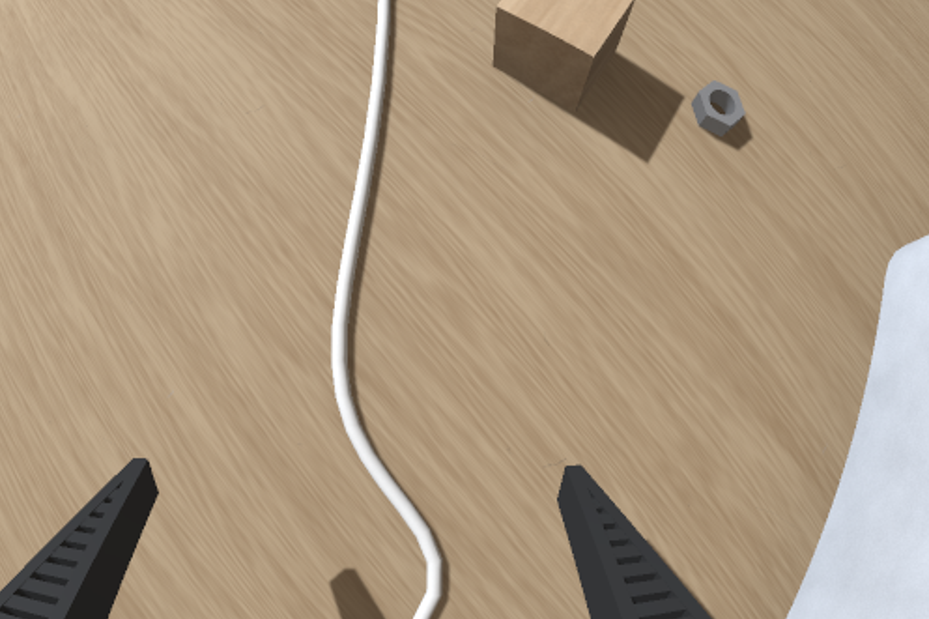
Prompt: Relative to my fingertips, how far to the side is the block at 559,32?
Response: Right by 68 mm

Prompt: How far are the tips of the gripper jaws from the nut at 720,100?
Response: Around 210 mm

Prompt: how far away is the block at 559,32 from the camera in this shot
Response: Around 173 mm

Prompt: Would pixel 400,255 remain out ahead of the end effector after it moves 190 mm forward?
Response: No

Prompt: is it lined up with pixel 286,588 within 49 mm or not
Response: No

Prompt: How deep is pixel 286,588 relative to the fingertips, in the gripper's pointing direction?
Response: Around 22 mm

